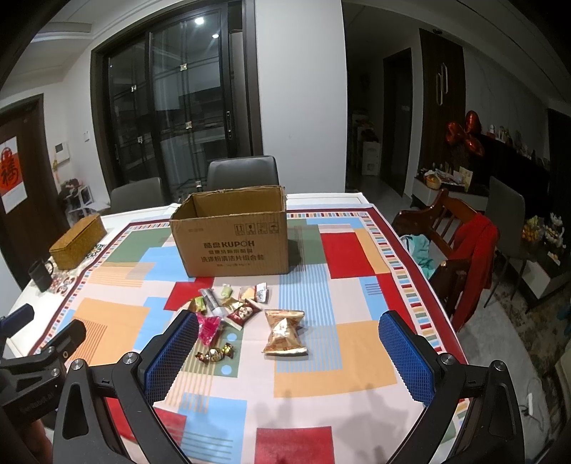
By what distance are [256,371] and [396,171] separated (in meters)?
3.265

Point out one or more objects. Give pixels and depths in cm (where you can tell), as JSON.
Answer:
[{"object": "pink packet", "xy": [209, 327], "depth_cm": 32.9}, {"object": "golden-brown packet", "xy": [285, 332], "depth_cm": 31.2}, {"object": "black mug", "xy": [41, 275]}, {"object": "woven box", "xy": [78, 241]}, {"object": "twisted candy", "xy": [213, 353], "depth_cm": 30.1}, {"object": "open cardboard box", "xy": [234, 239], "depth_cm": 40.9}]

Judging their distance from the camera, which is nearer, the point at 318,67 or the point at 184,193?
the point at 318,67

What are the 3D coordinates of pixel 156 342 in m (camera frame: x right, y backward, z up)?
(-0.055, -0.073, -0.040)

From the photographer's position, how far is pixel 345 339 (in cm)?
33.1

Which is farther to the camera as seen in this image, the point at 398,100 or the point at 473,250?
the point at 398,100

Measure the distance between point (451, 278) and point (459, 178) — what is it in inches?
86.83

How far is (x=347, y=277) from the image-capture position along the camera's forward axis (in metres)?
0.453

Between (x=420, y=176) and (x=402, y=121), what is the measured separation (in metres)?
0.955

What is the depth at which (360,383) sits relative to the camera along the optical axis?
262 mm

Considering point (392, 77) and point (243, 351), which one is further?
point (392, 77)

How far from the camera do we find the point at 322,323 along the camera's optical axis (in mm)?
361

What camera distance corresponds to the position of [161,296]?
420mm

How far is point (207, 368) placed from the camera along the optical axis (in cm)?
29.2

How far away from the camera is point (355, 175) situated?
345.4 cm

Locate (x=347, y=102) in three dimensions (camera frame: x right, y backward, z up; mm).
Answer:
(402, -1233, 972)

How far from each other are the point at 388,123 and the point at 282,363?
357.2 centimetres

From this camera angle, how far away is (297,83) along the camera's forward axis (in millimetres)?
1162
